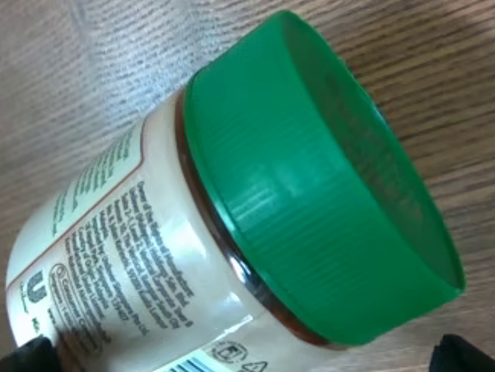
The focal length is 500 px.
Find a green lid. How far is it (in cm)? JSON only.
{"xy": [311, 180], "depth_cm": 7.2}
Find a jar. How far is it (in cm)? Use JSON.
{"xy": [239, 246], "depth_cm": 7.7}
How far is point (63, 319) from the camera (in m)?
0.093
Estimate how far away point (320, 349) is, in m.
0.087
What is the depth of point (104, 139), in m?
0.164
